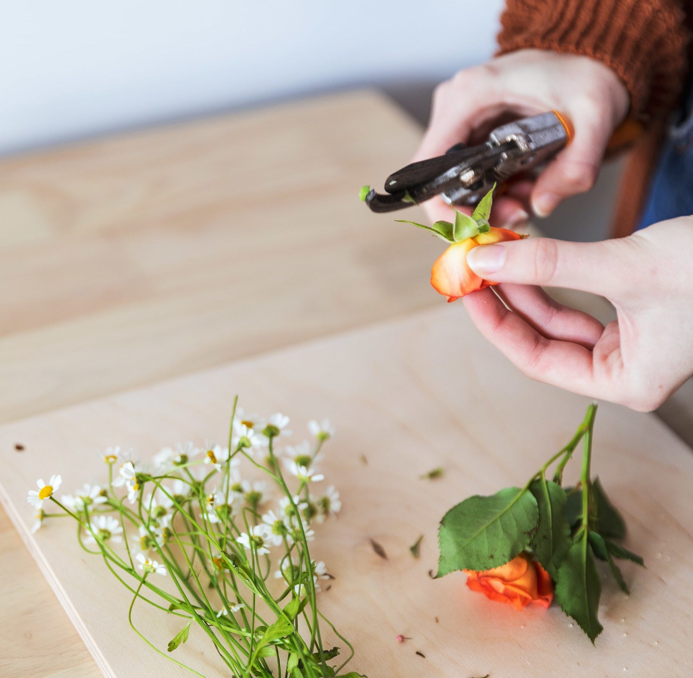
Is the width of the plant clipping on table at 540,538 above 2.2 inches? True or false? -> true
What does the cut rose with leaves at 459,247 measure across? Roughly is fine. -> 2 inches
If you measured straight from the cut rose with leaves at 459,247 to the pruning shears at 476,165 with a ruler, what would you get? Roughly is fine. -> 4 inches
